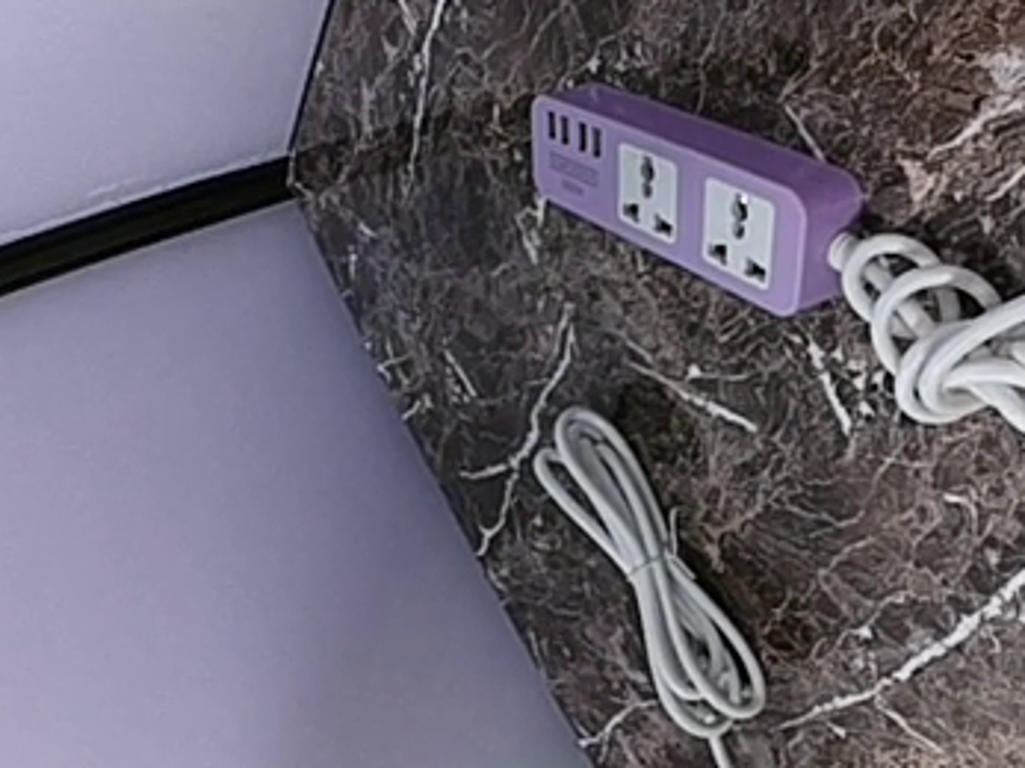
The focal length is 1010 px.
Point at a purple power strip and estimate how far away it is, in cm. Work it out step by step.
Location: (713, 199)
Endpoints: (659, 255), (717, 125)
Size in the image = sqrt((717 - 659)^2 + (255 - 125)^2) = 142 px
Physical size: about 5.6 cm
Distance = focal length * physical size / size in the image = 1010 * 5.6 / 142 = 39.8 cm
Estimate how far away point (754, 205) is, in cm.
34.8
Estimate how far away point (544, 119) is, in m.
0.43
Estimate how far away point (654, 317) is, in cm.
46.8
